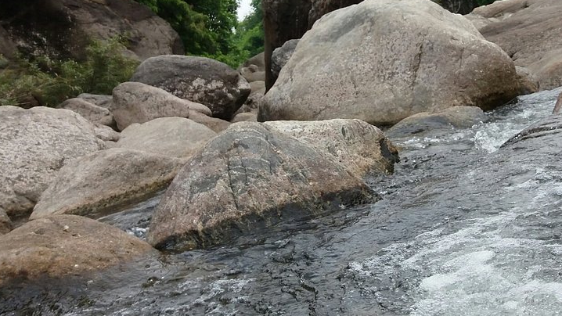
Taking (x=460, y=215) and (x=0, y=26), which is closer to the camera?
(x=460, y=215)

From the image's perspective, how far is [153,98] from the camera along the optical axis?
13.0 m

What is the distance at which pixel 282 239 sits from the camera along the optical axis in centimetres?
506

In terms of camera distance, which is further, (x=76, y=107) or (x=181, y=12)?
(x=181, y=12)

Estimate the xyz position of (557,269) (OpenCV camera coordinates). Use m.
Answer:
(1.44, 0.58, 3.53)

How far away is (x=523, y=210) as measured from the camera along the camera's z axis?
4523mm

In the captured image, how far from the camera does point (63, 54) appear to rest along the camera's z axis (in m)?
22.7

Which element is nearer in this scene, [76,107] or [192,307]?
[192,307]

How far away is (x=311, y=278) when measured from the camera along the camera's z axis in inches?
167

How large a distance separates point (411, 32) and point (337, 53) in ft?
3.79

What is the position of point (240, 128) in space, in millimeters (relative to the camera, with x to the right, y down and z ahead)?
(-346, -258, 6098)

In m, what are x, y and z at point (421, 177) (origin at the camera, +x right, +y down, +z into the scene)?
(1.28, 0.18, 6.25)

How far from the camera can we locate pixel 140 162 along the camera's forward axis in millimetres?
8011

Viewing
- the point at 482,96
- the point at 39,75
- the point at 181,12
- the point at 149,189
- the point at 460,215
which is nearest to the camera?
the point at 460,215

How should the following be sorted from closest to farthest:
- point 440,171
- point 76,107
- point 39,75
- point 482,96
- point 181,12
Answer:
1. point 440,171
2. point 482,96
3. point 76,107
4. point 39,75
5. point 181,12

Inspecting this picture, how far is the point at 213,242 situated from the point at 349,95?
5083 mm

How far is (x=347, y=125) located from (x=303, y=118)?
3127mm

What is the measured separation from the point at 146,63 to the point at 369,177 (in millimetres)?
10111

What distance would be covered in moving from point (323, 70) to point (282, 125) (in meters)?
3.59

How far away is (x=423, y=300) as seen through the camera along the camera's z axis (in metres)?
3.58

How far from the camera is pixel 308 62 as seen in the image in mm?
10682

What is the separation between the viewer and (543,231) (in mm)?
4079

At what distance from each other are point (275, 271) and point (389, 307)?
106 cm
